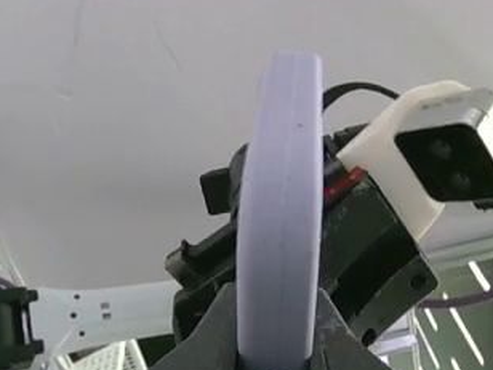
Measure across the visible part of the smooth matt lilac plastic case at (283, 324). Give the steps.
Actual size ≈ 1.2 cm
Edge pixels: (237, 323), (313, 326)
Size in pixels = √((313 - 237)² + (326 - 323)²) = 76 px
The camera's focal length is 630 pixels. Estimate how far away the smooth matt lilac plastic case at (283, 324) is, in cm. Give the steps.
Depth = focal length · actual size / size in pixels = 630 · 1.2 / 76 = 9.9 cm
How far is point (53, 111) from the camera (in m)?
0.780
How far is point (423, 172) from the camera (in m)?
0.284
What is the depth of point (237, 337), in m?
0.108
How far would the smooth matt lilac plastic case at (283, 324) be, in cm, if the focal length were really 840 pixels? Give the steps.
Depth = focal length · actual size / size in pixels = 840 · 1.2 / 76 = 13.3 cm
